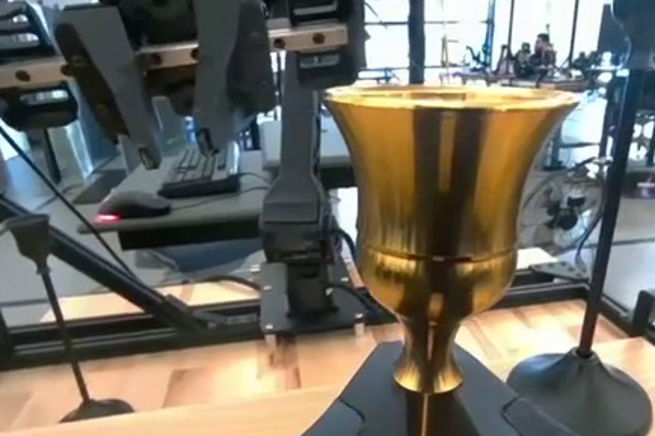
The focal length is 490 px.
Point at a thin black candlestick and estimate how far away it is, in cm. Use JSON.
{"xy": [636, 74], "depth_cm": 18.3}
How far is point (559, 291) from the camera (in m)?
0.659
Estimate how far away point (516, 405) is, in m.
0.072
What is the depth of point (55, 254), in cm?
49.4
